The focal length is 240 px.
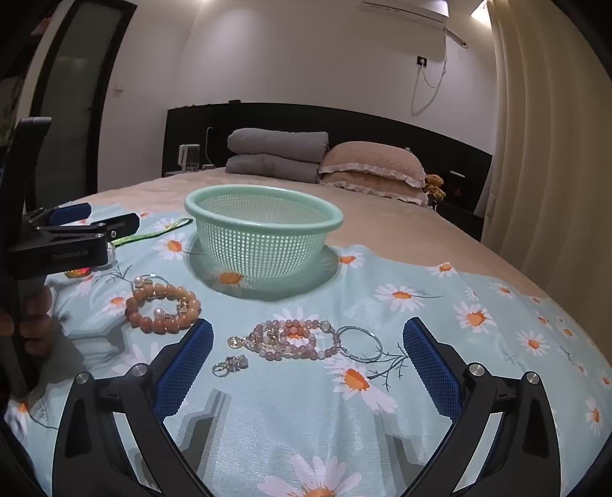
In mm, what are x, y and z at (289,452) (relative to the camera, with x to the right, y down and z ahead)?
(-8, 107, 94)

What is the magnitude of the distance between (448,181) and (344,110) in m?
0.974

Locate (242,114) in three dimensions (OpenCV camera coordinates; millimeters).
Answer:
(-524, -1171, 1669)

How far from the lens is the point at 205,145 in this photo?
5.850 feet

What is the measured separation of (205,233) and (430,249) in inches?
17.29

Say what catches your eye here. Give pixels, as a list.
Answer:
- mint-green mesh basket [264,249]
- orange bead bracelet [163,310]
- curtain [554,152]
- pink bead bracelet [290,340]
- small ring [229,364]

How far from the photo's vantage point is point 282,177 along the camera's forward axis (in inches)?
54.18

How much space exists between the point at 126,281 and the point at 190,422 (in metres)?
0.178

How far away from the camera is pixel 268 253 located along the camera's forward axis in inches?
9.33

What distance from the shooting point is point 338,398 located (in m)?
0.136

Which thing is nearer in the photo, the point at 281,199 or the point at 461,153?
the point at 281,199

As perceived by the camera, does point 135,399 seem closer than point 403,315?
Yes

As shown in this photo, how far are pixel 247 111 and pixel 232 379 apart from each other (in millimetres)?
2021

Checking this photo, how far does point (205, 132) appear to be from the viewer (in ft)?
5.822

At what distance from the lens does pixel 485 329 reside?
19.8 cm

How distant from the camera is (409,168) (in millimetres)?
1245

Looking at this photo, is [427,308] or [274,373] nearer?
[274,373]

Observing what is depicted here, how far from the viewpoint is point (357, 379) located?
0.514ft
